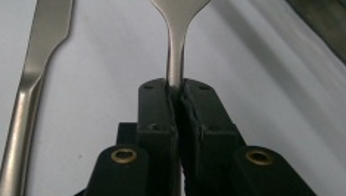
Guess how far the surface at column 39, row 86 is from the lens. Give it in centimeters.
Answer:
15.9cm
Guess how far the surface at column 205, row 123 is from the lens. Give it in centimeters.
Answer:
7.9cm
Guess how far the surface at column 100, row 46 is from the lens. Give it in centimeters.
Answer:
16.4cm
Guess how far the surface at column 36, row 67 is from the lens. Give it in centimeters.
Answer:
16.1cm
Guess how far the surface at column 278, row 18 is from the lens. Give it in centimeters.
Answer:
16.4cm
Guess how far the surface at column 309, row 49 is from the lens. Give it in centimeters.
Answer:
16.0cm
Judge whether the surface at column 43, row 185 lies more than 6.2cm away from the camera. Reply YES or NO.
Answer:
YES
